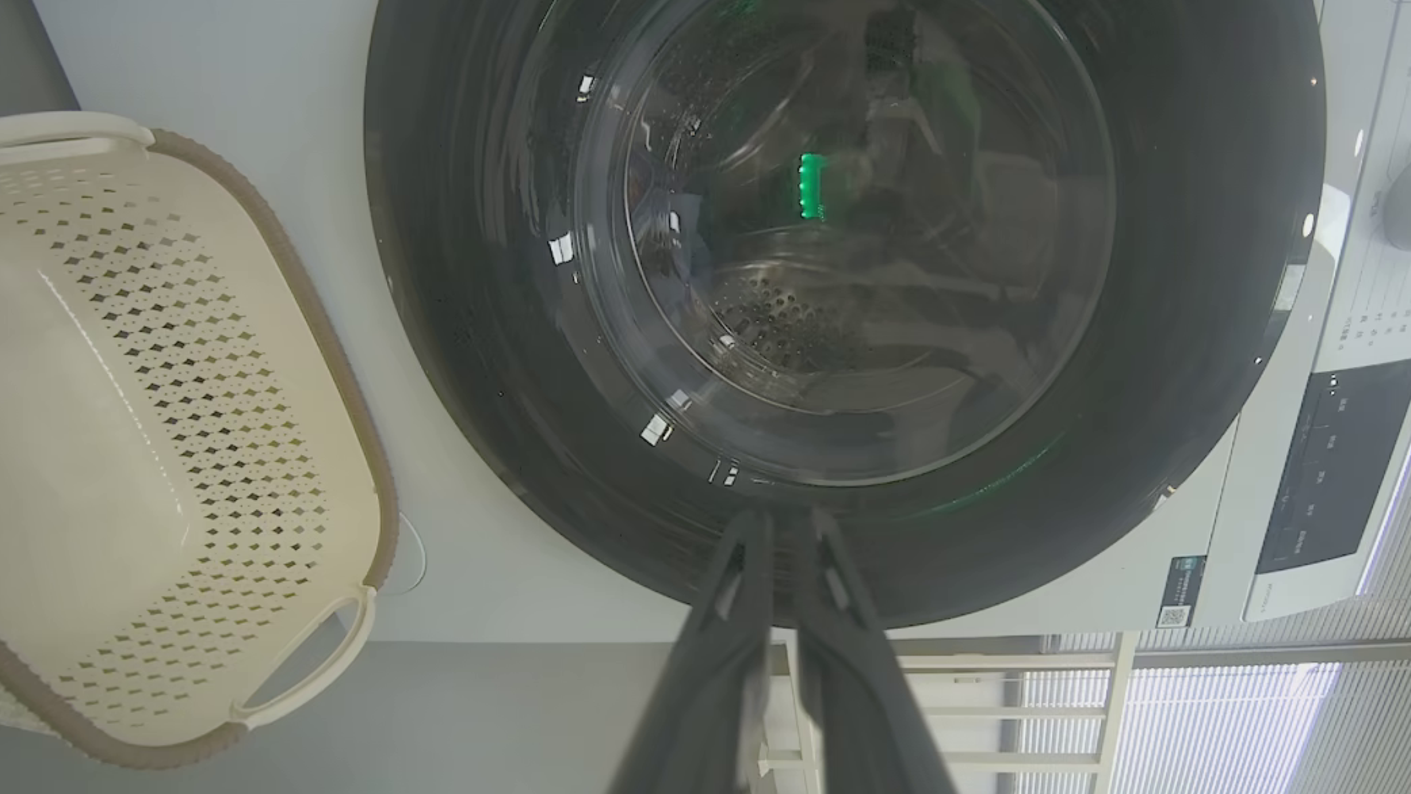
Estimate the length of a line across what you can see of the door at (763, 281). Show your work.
True span ≈ 51.2 cm
Edge pixels: (387, 281), (1284, 281)
Apparent span = 1284 - 387 = 897 px
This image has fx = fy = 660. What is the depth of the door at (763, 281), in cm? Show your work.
Depth = focal length × true span / apparent span = 660 × 51.2 / 897 = 37.7 cm
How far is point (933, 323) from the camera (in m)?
0.430
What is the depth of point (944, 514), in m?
0.433
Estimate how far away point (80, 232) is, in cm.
37.6
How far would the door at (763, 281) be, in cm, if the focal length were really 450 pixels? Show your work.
Depth = focal length × true span / apparent span = 450 × 51.2 / 897 = 25.7 cm
